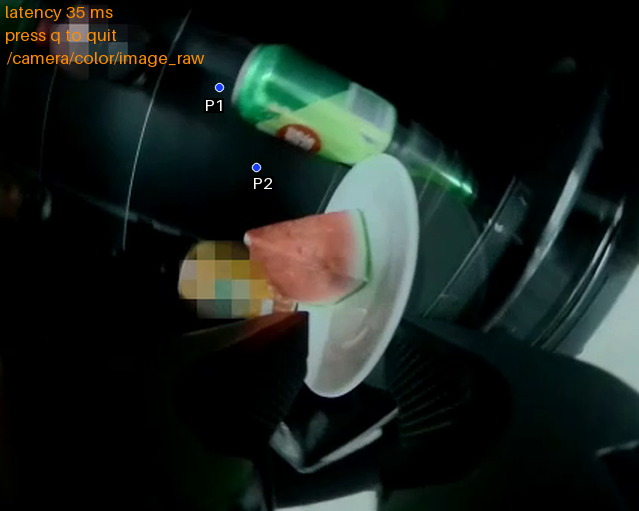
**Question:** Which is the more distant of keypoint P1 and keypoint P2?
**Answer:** keypoint P2

